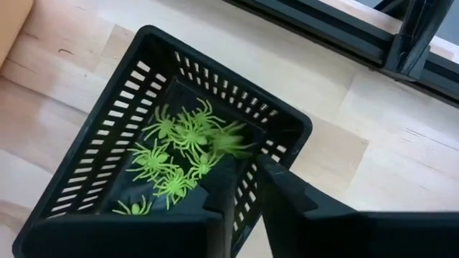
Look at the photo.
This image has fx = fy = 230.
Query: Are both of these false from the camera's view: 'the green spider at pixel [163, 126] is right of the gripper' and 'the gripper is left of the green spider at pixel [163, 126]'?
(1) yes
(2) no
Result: 1
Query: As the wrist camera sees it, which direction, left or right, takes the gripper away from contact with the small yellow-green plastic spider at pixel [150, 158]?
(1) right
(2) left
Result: 1
